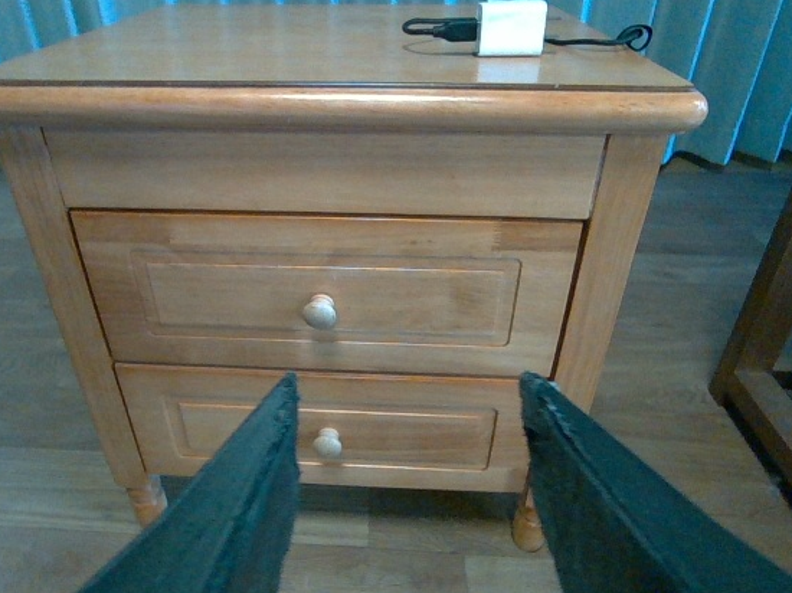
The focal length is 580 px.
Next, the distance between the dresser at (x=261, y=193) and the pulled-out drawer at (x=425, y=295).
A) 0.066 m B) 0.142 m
B

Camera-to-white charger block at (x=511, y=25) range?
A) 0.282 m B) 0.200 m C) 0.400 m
C

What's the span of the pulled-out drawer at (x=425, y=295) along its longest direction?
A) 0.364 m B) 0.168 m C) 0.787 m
A

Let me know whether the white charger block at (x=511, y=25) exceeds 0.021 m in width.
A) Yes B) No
A

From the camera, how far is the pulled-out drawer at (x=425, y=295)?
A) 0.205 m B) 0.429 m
B

